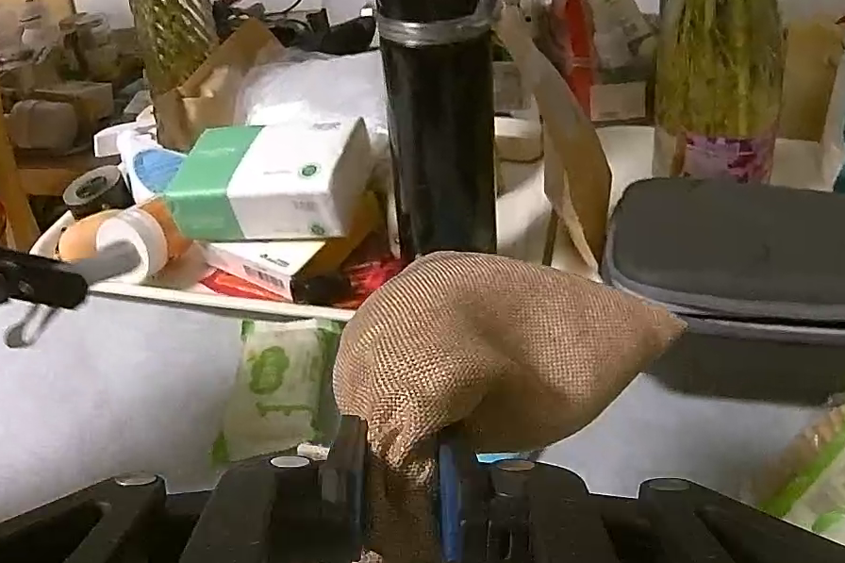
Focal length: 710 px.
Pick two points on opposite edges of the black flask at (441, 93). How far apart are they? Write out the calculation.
Actual size ~ 6.0 cm
Edge pixels: (388, 97), (492, 90)
Size in pixels = sqrt((492 - 388)**2 + (97 - 90)**2) = 104 px
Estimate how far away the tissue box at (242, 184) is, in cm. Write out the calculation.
Actual size ~ 14.7 cm
Edge pixels: (167, 188), (368, 178)
Size in pixels = sqrt((368 - 167)**2 + (188 - 178)**2) = 201 px
Distance from the camera = focal length * actual size / size in pixels = 710 * 14.7 / 201 = 51.9 cm
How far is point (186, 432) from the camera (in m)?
0.407
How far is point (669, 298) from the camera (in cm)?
34.8
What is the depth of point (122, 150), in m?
0.672
